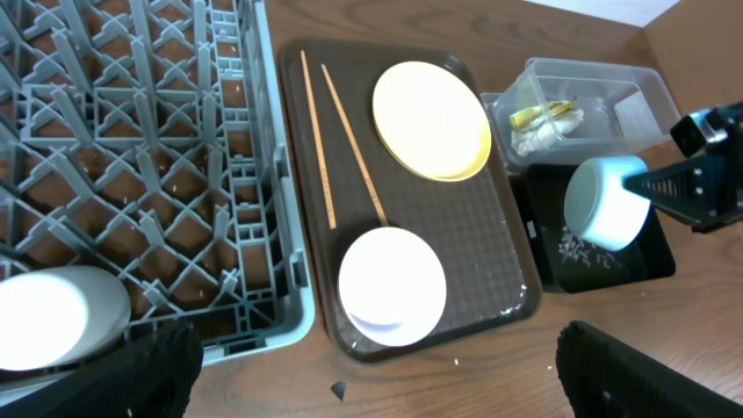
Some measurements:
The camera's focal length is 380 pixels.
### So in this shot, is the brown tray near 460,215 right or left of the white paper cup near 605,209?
left

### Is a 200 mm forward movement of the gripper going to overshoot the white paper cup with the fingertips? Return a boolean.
false

